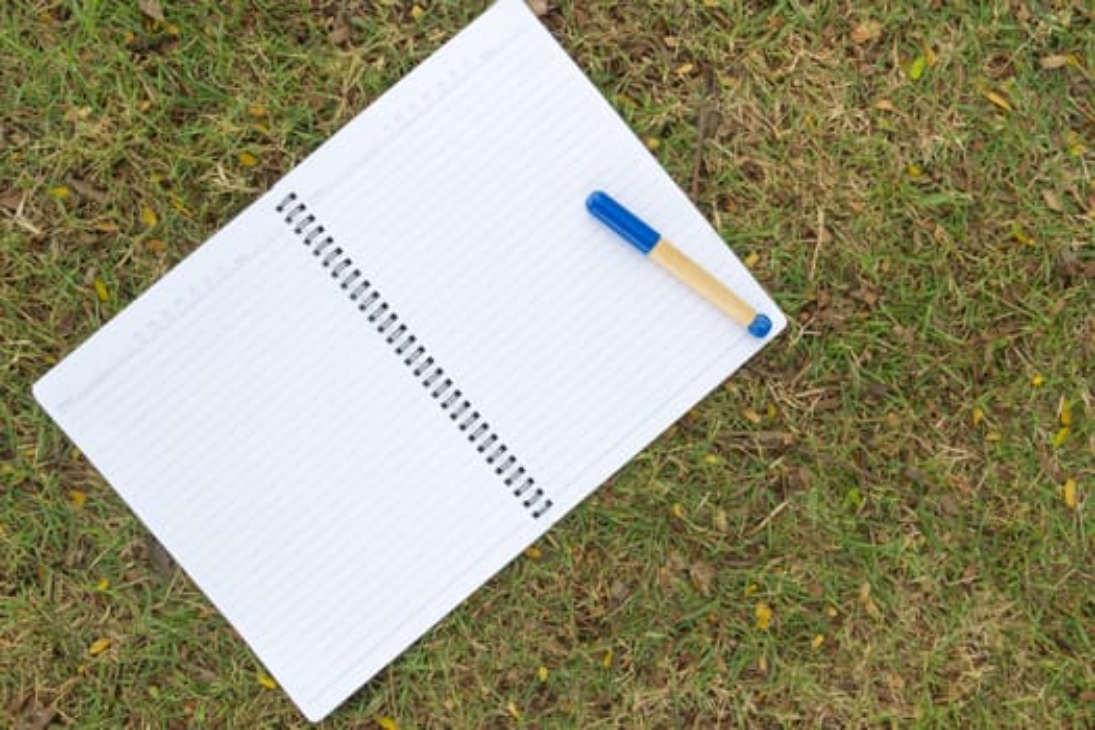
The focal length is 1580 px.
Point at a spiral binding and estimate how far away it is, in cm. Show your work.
Location: (414, 355)
Edges: (284, 197), (543, 514)
Apparent size = sqrt((543 - 284)^2 + (514 - 197)^2) = 409 px
Real size ≈ 20.1 cm
Depth = focal length * real size / apparent size = 1580 * 20.1 / 409 = 77.6 cm
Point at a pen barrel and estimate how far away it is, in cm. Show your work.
Location: (701, 282)
Edges: (655, 247), (751, 320)
Apparent size = sqrt((751 - 655)^2 + (320 - 247)^2) = 121 px
Real size ≈ 5.9 cm
Depth = focal length * real size / apparent size = 1580 * 5.9 / 121 = 77.0 cm
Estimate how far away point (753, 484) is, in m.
0.797
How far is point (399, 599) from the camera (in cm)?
78.4
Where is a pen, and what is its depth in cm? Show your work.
Location: (676, 261)
Edges: (589, 197), (766, 332)
Apparent size = sqrt((766 - 589)^2 + (332 - 197)^2) = 223 px
Real size ≈ 10.8 cm
Depth = focal length * real size / apparent size = 1580 * 10.8 / 223 = 76.5 cm
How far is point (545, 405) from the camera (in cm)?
78.1
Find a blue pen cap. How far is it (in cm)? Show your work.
Location: (622, 222)
Edges: (589, 197), (655, 245)
Apparent size = sqrt((655 - 589)^2 + (245 - 197)^2) = 82 px
Real size ≈ 4.0 cm
Depth = focal length * real size / apparent size = 1580 * 4.0 / 82 = 77.1 cm
